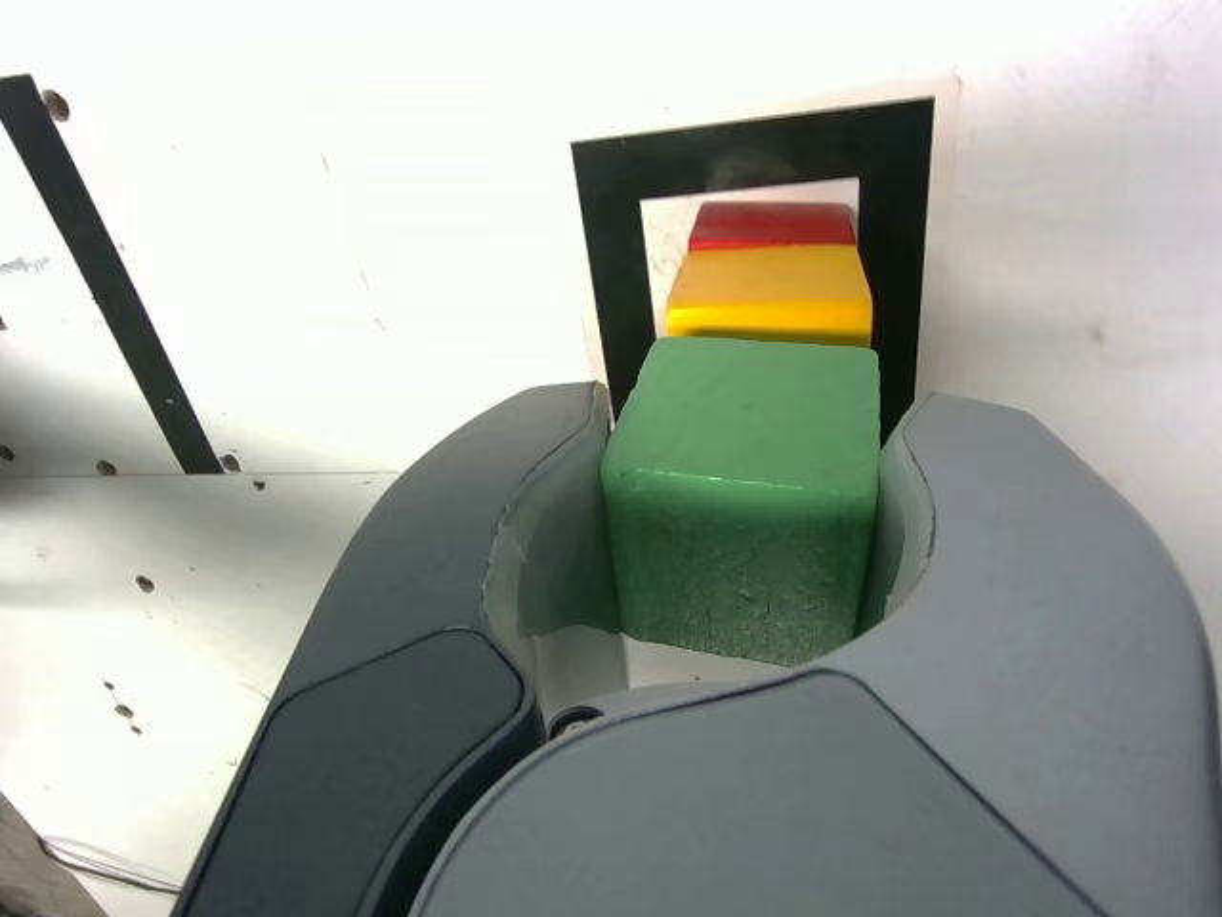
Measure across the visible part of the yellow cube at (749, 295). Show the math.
Real span ~ 4.0 cm
Edges: (671, 295), (869, 295)
Span in pixels = 869 - 671 = 198 px
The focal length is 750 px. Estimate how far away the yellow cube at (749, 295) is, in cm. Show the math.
Distance = focal length * real span / span in pixels = 750 * 4.0 / 198 = 15.2 cm
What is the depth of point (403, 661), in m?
0.073
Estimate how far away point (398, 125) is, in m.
0.220
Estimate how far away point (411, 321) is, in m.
0.254
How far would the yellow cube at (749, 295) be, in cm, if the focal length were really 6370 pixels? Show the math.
Distance = focal length * real span / span in pixels = 6370 * 4.0 / 198 = 128.7 cm
